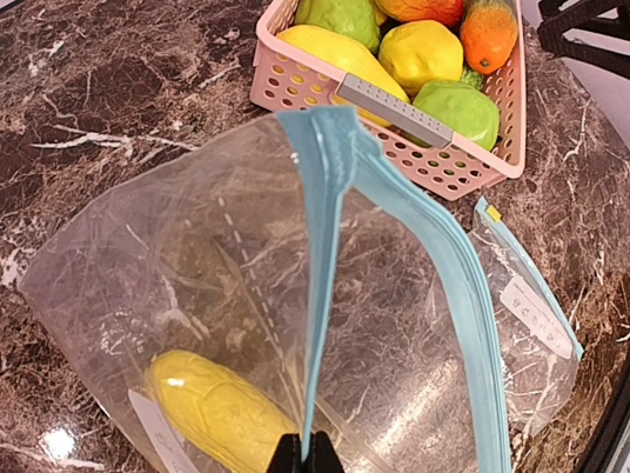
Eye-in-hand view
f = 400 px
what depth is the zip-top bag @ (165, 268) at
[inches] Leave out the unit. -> 9.9
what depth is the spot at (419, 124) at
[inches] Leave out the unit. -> 9.5
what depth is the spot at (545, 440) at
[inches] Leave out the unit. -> 11.8
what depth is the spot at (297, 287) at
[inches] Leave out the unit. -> 10.8
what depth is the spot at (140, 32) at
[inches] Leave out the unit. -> 11.7
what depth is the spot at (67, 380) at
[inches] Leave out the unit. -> 8.2
